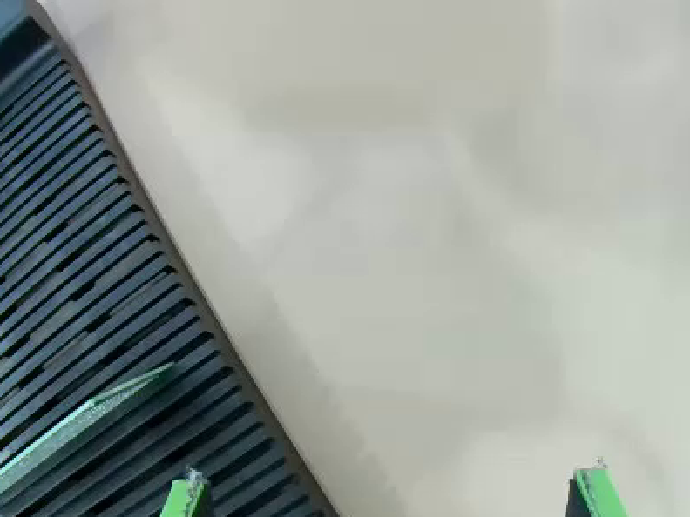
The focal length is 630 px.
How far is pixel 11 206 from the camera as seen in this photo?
0.264 m

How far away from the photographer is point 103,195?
0.256 m

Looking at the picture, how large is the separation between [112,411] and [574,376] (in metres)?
0.181

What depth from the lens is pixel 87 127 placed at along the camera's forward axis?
0.267 m

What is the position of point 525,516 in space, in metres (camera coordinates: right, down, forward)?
(0.068, 0.098, 0.220)

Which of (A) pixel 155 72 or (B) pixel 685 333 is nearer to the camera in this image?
(B) pixel 685 333

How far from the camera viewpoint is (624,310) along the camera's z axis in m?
0.230

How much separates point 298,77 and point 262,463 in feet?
0.543

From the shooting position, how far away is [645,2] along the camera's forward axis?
0.843 feet

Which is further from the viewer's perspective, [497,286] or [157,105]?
[157,105]

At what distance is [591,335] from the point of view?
0.231 metres

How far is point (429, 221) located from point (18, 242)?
0.593ft

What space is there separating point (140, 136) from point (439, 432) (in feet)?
0.615

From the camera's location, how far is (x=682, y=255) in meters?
0.231

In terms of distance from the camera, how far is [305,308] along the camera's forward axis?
25.2 centimetres

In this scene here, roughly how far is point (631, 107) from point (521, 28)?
6.0cm

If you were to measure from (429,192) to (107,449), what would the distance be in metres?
0.166

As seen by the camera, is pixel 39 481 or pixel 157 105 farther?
pixel 157 105

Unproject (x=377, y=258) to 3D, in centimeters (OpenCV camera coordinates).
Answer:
(1.3, 0.0, 25.2)

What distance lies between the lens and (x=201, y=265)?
26.2 centimetres

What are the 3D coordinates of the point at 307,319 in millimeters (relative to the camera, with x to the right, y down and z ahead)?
(-15, 24, 251)
